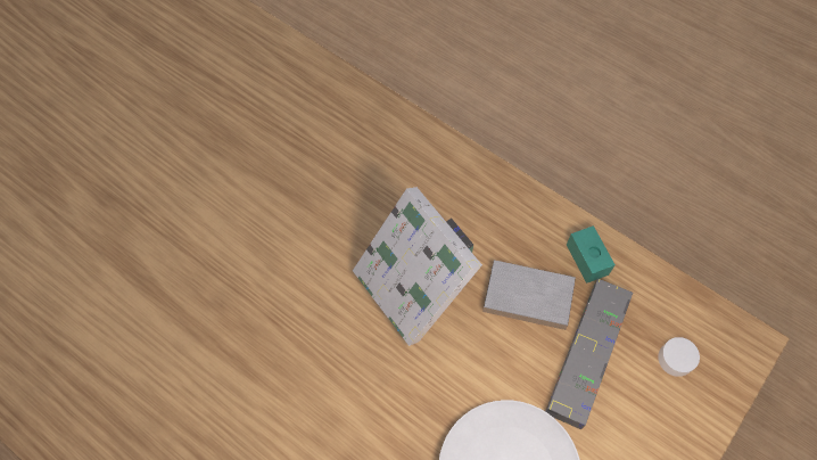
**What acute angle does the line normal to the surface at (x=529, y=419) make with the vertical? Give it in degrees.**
About 32 deg

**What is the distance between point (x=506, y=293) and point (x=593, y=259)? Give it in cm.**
About 14.6cm

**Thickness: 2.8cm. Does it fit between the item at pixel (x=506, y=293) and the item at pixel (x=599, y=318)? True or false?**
False

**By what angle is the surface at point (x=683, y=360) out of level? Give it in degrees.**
About 0 deg

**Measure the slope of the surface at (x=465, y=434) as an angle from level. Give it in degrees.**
About 31 deg

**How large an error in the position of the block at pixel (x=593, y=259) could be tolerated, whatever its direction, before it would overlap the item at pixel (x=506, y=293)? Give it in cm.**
About 2.0cm

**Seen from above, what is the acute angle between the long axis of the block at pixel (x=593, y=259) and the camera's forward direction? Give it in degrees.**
About 19 deg

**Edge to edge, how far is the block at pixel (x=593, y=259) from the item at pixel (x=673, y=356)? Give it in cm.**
About 13.8cm

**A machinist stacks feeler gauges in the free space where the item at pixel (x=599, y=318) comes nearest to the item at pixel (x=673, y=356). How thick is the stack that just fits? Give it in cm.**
About 7.0cm

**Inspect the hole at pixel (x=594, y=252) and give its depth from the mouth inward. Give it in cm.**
About 0.7cm

